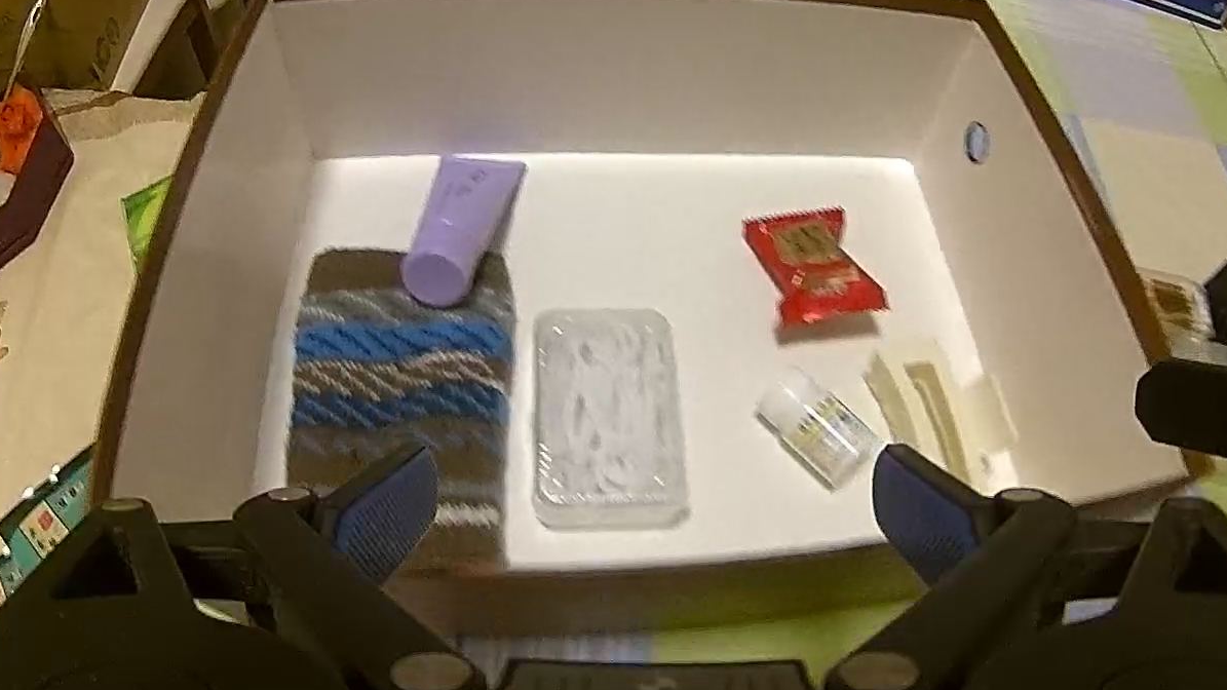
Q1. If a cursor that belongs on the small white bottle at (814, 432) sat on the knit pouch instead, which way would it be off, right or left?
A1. left

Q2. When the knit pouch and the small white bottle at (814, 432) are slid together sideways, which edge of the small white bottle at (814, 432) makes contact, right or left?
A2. left

